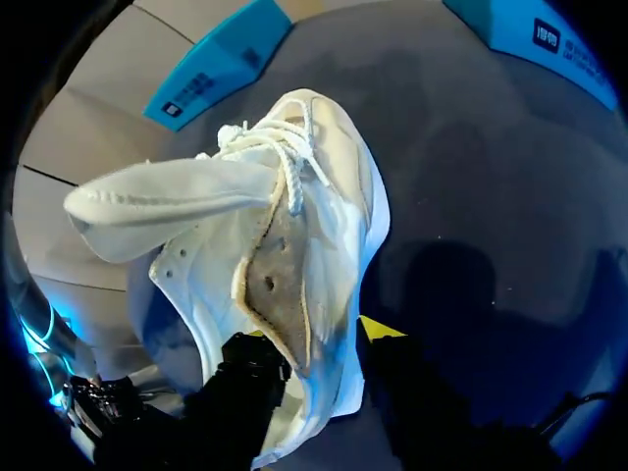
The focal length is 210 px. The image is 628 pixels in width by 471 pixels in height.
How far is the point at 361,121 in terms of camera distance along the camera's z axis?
181mm

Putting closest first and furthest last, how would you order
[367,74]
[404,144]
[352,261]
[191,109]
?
[352,261] < [404,144] < [367,74] < [191,109]

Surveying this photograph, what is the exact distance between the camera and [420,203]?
148 millimetres

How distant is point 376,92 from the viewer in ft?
0.590

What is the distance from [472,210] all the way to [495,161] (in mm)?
55

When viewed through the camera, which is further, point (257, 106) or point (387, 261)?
point (257, 106)

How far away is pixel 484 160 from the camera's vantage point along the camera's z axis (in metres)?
0.128

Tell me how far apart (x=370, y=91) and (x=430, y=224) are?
162 millimetres

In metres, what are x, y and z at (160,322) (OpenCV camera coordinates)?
(-0.346, 0.167, 0.299)

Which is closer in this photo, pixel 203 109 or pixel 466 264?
pixel 466 264

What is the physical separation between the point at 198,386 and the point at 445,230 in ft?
1.305

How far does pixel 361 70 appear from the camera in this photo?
194 millimetres

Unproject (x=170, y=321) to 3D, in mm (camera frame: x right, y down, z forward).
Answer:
(-289, 147, 277)

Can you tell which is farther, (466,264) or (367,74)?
(367,74)

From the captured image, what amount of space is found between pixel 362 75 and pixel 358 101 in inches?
2.13

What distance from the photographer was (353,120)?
18.5 cm

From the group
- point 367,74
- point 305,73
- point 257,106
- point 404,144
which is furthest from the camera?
point 257,106

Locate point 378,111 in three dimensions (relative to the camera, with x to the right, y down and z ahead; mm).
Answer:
(51, -132, 175)

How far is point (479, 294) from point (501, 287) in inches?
0.82

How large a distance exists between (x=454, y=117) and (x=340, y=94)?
132mm

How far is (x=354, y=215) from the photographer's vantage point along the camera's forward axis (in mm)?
111

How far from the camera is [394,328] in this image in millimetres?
140

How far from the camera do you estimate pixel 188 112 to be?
35.7cm
